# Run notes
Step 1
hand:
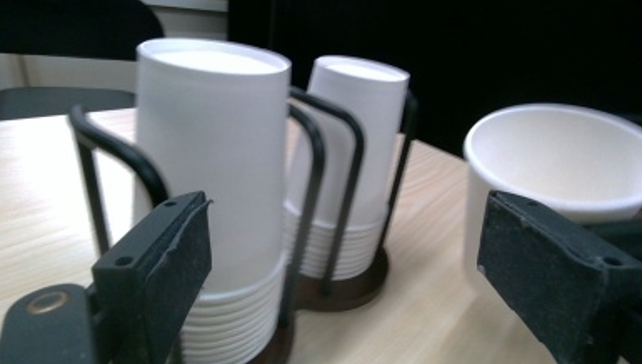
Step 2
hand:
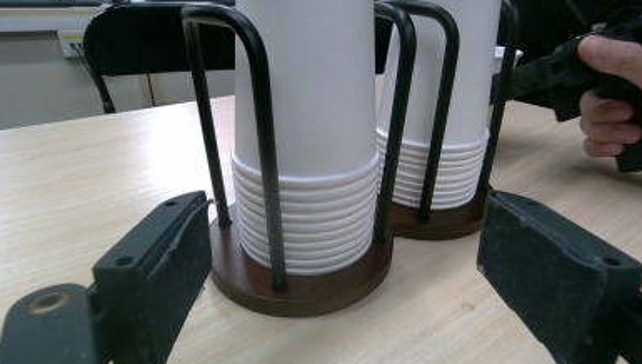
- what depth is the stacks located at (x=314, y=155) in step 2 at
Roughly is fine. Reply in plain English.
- About 0.15 m from the camera.
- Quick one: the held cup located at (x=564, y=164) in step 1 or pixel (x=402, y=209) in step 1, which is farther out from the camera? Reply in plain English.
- Pixel (x=402, y=209) in step 1.
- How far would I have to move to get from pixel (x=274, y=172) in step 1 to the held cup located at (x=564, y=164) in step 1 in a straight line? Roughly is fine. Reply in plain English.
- Roughly 0.15 m.
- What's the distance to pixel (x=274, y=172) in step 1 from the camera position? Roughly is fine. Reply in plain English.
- The depth is 0.14 m.
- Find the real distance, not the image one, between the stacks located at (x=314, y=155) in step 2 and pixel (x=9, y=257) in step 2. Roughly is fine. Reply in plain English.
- Just about 0.19 m.
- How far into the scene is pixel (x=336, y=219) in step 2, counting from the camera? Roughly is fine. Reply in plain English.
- It's roughly 0.17 m from the lens.
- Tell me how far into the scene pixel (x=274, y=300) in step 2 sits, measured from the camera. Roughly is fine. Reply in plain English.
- Estimated at 0.17 m.
